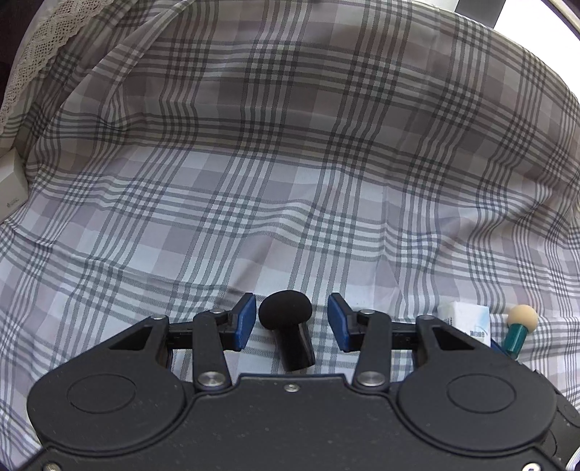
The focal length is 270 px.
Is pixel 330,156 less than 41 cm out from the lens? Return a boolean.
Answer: true
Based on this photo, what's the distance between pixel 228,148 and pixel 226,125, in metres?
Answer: 0.027 m
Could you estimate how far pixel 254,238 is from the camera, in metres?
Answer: 0.227 m
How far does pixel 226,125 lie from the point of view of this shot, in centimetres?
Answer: 27.1 cm
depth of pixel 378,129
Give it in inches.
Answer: 10.2 in
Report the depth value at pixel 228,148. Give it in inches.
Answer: 11.3 in
